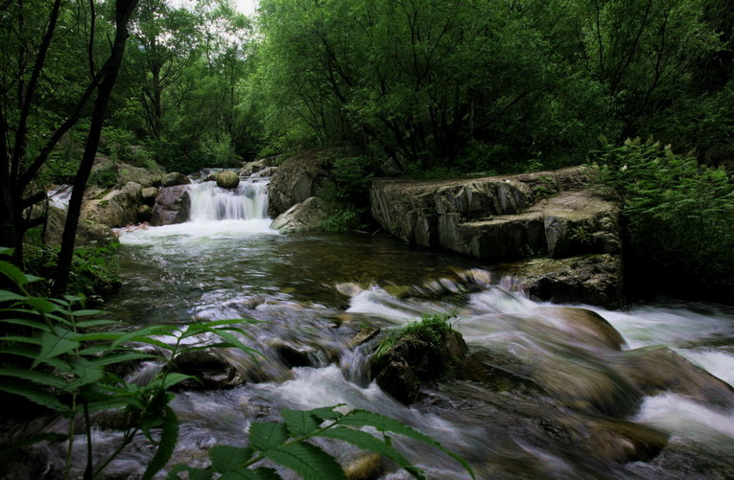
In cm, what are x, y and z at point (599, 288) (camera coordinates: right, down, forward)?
(380, 80, 595)

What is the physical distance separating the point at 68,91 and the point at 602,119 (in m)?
12.1

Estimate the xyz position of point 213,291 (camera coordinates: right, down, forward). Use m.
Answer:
(-2.43, 0.82, 5.75)

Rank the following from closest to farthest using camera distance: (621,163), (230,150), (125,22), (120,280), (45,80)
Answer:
(125,22)
(45,80)
(120,280)
(621,163)
(230,150)

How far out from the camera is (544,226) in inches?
281

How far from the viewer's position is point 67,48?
354cm

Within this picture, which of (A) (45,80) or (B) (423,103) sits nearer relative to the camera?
(A) (45,80)

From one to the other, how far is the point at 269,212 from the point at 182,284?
30.8 feet

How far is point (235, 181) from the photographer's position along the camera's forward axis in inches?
648

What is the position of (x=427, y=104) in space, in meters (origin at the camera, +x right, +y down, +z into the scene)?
(1.77, -3.95, 10.61)

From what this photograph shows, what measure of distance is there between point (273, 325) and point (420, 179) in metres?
8.05

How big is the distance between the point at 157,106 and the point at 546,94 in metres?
20.7

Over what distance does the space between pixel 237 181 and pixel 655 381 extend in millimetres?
16114

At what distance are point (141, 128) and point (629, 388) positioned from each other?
88.4 ft

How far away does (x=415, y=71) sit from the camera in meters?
10.8

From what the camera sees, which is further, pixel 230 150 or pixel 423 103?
pixel 230 150

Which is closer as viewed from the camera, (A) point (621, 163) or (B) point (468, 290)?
(B) point (468, 290)

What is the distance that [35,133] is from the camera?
355cm

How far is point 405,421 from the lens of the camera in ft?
10.2

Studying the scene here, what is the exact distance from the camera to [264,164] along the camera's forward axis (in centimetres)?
2139

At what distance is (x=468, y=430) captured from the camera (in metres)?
3.03

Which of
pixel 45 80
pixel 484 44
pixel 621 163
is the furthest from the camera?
pixel 484 44

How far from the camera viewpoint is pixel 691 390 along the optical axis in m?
3.67
